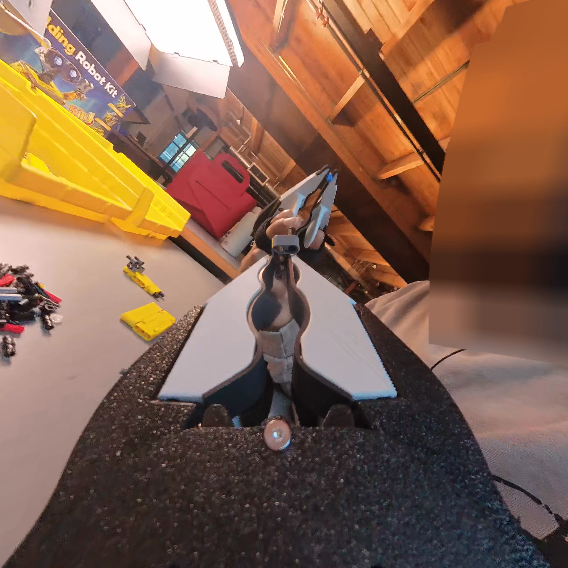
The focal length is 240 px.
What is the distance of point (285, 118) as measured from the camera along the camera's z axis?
3869 millimetres

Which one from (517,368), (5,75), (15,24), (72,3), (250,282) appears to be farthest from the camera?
(72,3)

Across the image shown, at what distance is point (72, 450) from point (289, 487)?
0.161m

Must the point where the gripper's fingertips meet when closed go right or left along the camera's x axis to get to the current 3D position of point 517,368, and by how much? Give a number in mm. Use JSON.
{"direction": "right", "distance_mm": 213}

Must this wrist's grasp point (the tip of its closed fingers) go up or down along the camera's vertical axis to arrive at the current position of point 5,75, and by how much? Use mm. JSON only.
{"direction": "up", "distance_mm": 341}

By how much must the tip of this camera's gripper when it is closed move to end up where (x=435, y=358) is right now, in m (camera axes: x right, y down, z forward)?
(0.167, 0.097, 0.110)

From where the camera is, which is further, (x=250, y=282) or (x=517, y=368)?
(x=517, y=368)

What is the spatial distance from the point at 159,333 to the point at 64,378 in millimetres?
119

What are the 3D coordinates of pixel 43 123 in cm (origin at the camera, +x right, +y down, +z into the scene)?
(-43.9, -29.3, 43.4)

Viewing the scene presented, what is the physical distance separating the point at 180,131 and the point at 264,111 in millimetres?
2161

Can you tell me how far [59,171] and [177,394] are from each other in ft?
1.920

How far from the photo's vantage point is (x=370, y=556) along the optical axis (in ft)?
0.123

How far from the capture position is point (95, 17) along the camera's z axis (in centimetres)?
48.1

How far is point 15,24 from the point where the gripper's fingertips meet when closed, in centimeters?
40.6

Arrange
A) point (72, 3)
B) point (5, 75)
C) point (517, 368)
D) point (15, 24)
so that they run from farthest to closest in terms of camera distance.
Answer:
point (72, 3)
point (5, 75)
point (15, 24)
point (517, 368)

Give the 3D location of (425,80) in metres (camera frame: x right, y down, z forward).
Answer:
(1.532, -2.197, 2.574)

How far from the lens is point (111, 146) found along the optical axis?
25.28 inches

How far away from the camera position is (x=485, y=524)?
0.136ft

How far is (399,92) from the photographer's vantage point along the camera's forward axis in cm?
244.7

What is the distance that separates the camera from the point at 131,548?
0.038m

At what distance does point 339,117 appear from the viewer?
3.768 metres

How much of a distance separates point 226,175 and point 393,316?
995 mm

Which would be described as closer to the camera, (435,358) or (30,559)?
(30,559)

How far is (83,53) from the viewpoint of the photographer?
472mm

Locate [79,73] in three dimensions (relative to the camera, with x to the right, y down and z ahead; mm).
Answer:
(-420, -432, 489)

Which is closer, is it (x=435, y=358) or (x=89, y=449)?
(x=89, y=449)

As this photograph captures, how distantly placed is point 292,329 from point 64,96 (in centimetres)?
67.4
